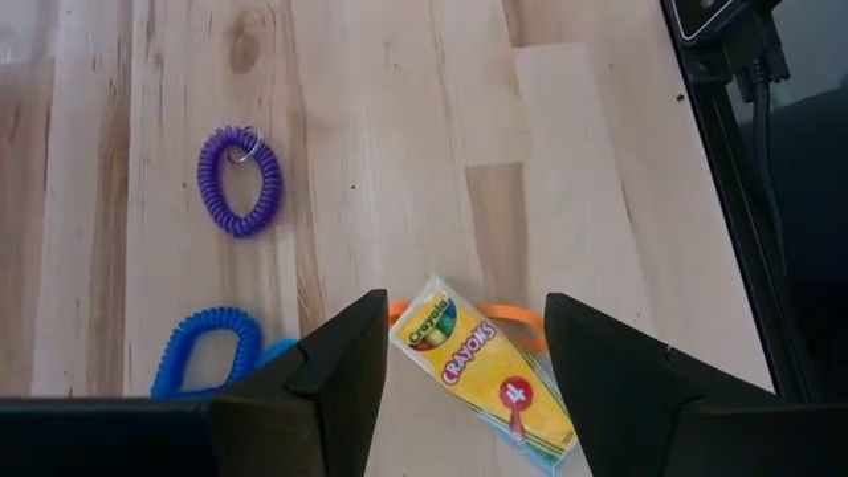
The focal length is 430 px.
To move the purple coil away from the middle of the image, do I slide it right or left?
Answer: left
A curtain drawn across the picture starting from the left side would cover which first, the purple coil or the yellow crayon pack?
Answer: the purple coil
Counting pixel rows from the top of the image, which of the purple coil or the yellow crayon pack has the lower row index?
Answer: the purple coil
Scanning the photo from top to bottom, which of the purple coil or the yellow crayon pack would you reach first?
Answer: the purple coil
